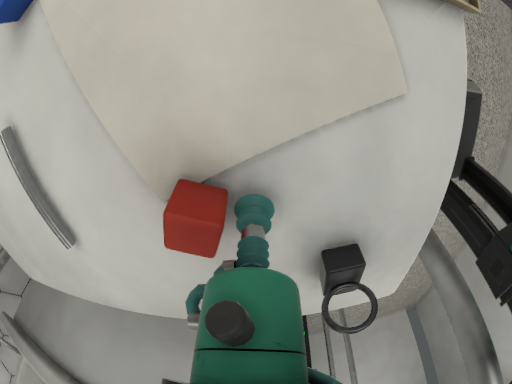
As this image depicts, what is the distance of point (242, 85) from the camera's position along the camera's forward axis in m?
0.09

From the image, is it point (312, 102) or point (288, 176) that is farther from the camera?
point (288, 176)

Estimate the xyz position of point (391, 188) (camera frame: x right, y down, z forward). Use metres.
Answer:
(0.103, -0.003, 0.130)

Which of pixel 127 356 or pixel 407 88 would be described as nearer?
pixel 407 88

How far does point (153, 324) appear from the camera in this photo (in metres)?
0.47

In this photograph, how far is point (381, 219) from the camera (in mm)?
148

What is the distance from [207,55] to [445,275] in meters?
0.40

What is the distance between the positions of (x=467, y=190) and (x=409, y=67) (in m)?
1.96

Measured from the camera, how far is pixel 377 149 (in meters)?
0.11

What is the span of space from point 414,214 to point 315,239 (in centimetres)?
9.9

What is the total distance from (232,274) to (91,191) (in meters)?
0.15

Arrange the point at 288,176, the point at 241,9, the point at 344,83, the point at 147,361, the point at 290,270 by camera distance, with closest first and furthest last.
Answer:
the point at 241,9, the point at 344,83, the point at 288,176, the point at 290,270, the point at 147,361

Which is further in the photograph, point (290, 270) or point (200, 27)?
point (290, 270)

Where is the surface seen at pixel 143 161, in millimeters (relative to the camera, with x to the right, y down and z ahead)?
(-73, -20, 117)

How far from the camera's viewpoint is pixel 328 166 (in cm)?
12.1

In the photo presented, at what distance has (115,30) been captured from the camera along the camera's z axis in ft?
0.22

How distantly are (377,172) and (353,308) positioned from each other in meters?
2.77

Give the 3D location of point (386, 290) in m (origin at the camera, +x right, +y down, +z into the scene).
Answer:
(0.193, 0.146, 0.232)

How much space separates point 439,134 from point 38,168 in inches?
14.14

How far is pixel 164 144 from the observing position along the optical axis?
0.11m

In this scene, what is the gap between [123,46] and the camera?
7.5 centimetres

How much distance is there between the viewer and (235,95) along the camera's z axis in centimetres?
9.5

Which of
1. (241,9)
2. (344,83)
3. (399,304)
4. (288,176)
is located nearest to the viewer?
(241,9)
